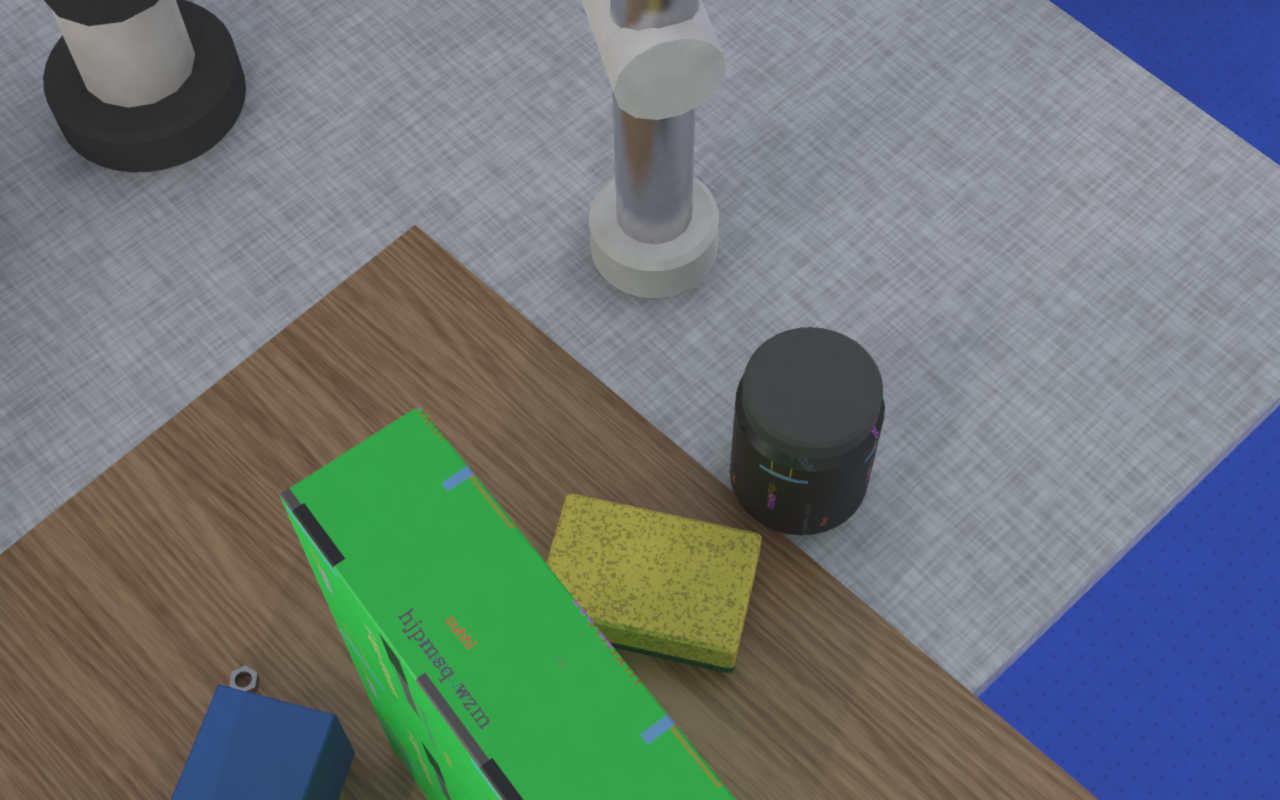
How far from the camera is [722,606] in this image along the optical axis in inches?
32.14

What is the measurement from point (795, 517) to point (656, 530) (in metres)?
0.07

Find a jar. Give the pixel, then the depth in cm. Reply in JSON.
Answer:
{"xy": [806, 430], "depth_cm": 78.7}

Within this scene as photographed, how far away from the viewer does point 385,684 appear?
0.64m

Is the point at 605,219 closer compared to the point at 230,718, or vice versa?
the point at 230,718

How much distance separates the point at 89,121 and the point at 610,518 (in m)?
0.40

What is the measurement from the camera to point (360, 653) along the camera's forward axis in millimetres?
658

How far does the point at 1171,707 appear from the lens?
1.63 metres

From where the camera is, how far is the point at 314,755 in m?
0.75

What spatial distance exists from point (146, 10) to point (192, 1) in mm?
145

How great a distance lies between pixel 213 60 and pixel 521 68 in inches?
7.24

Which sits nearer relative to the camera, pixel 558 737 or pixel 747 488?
pixel 558 737

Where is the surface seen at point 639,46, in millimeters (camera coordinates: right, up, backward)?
(0, 163, -768)

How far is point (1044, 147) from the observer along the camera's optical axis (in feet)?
3.26

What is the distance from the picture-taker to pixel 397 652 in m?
0.54

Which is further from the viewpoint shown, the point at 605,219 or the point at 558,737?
the point at 605,219

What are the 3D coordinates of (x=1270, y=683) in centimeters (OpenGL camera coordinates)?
(62.2, -28.0, -164.4)

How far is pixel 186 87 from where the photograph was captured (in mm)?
977
